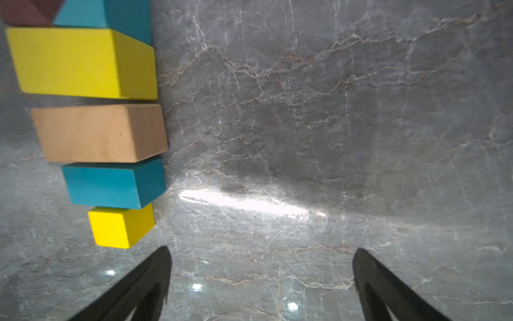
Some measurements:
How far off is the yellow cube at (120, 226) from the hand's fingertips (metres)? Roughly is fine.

0.09 m

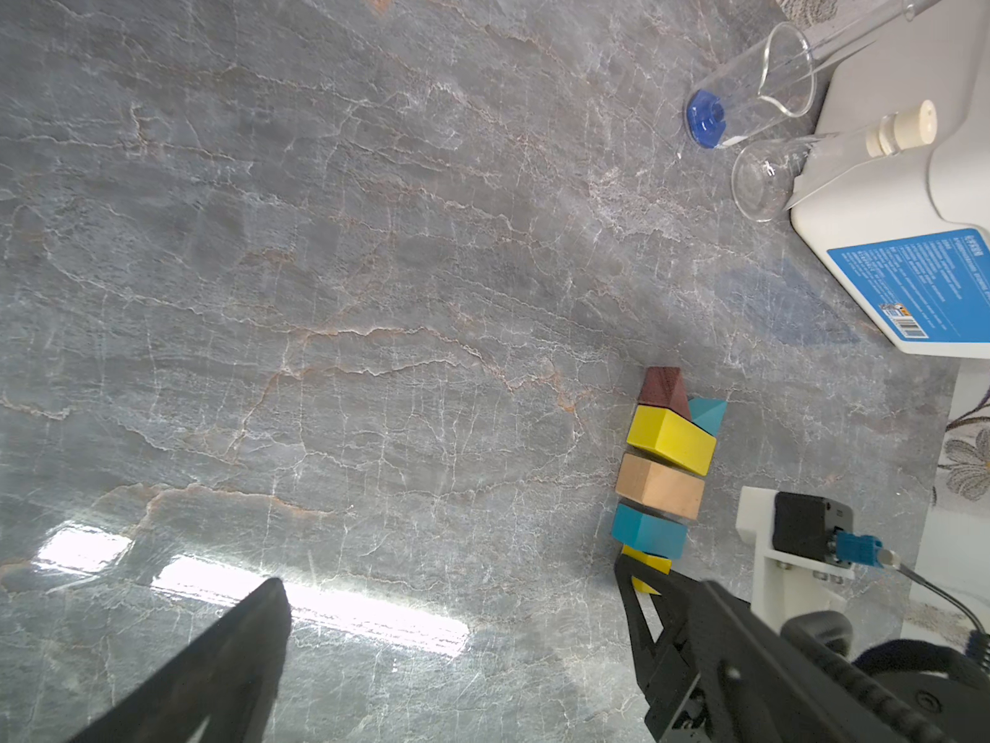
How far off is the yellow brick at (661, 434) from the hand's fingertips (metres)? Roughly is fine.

0.24 m

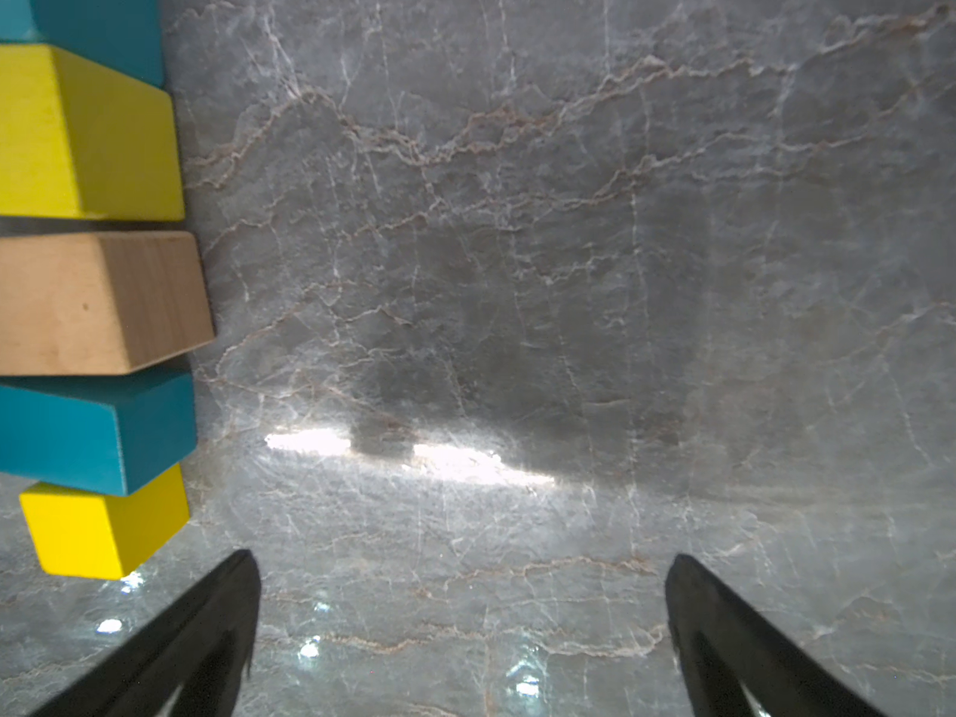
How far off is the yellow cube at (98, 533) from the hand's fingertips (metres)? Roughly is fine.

0.10 m

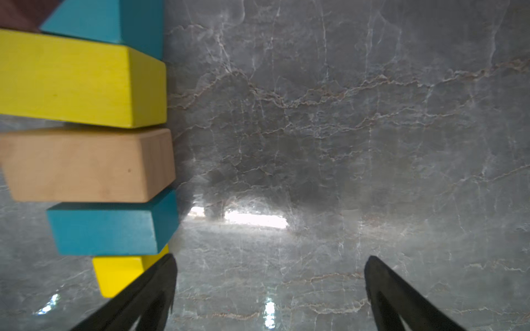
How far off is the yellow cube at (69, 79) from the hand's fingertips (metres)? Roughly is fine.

0.11 m

